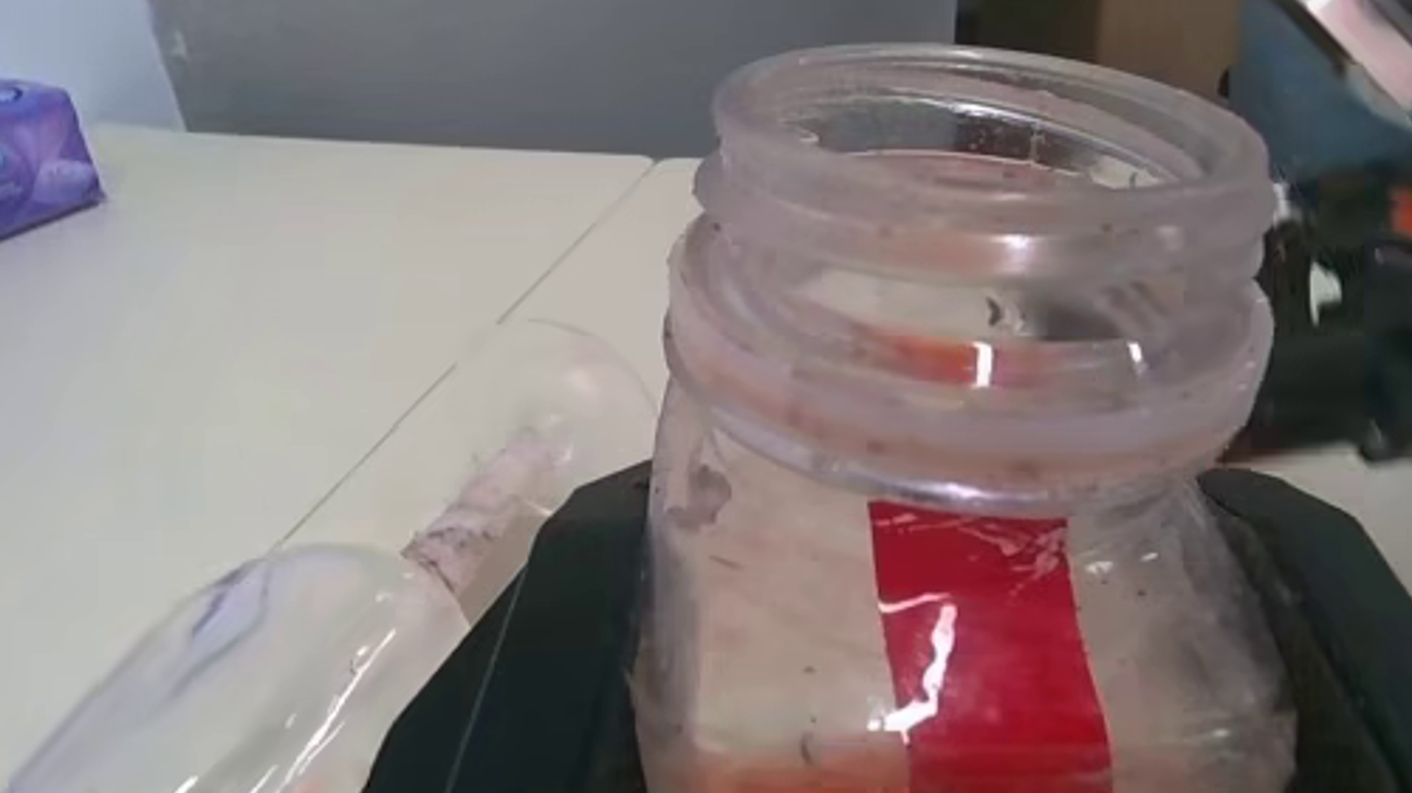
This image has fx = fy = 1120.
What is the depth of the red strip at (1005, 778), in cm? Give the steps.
Physical size ≈ 1.1 cm
Edges: (910, 783), (1110, 773)
Size in the image = √((1110 - 910)² + (783 - 773)²) = 200 px
Depth = focal length × physical size / size in the image = 1120 × 1.1 / 200 = 6.2 cm
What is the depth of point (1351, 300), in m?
0.210
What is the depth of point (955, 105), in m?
0.085
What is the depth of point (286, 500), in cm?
36.0
